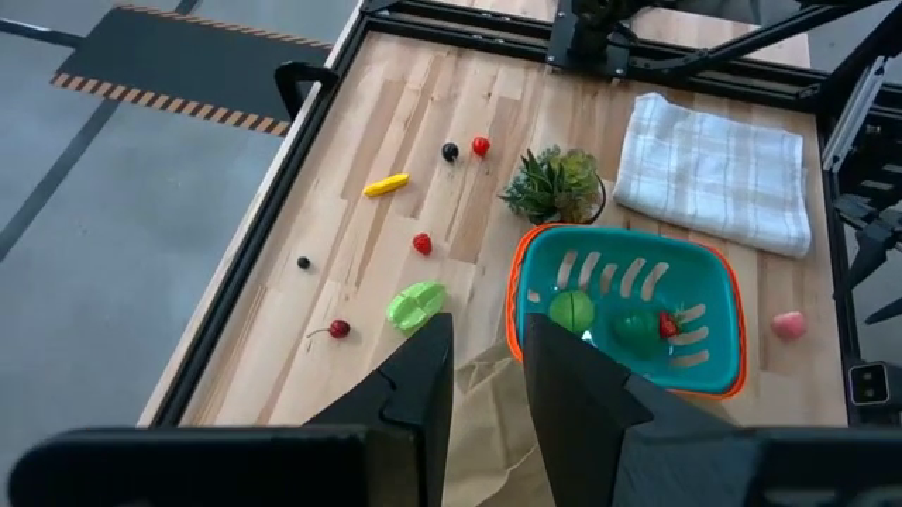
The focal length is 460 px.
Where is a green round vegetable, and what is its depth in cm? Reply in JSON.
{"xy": [571, 311], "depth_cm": 52.4}
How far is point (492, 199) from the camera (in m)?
0.635
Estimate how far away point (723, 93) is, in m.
0.713
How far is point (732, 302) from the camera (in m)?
0.475
